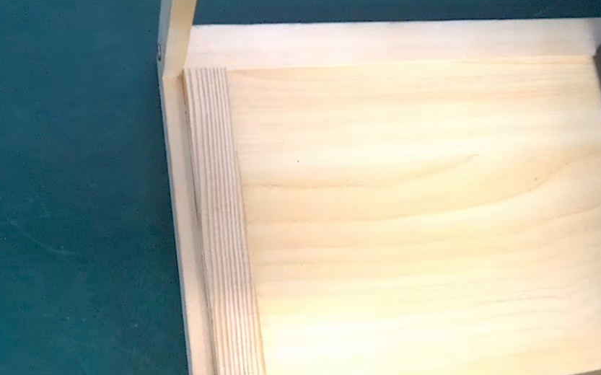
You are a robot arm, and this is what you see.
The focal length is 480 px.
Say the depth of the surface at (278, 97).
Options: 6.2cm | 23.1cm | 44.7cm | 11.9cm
23.1cm
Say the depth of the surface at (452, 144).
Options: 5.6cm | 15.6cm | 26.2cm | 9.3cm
26.2cm
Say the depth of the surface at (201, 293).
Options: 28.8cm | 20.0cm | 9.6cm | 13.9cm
20.0cm
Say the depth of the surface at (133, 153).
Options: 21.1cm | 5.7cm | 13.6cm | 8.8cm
21.1cm
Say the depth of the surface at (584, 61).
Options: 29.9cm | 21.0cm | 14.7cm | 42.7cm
29.9cm
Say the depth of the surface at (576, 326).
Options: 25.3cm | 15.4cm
25.3cm
